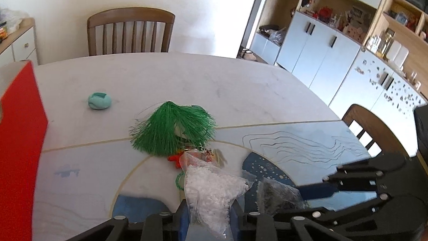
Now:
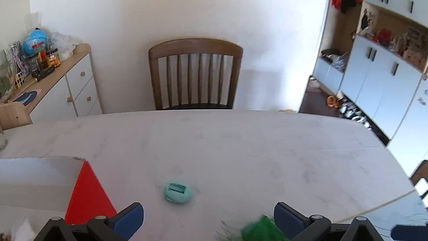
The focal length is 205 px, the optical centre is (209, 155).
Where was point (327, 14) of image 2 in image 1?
out of view
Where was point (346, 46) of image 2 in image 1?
[285, 21]
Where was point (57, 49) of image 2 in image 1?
[5, 22]
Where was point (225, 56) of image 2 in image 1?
[158, 23]
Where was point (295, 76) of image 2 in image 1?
[227, 42]
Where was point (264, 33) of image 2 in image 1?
[197, 2]
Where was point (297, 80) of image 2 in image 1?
[229, 46]
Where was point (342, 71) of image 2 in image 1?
[279, 44]
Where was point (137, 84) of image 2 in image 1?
[75, 54]
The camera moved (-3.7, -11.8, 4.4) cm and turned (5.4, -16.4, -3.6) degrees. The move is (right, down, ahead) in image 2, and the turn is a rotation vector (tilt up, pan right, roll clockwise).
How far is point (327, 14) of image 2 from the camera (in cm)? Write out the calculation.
Match in image 1: out of view, so can't triangulate
Depth ≈ 194.0 cm
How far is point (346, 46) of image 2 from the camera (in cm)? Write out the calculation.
Match in image 1: (285, 21)
Lens distortion: too large to triangulate
Depth ≈ 207.4 cm
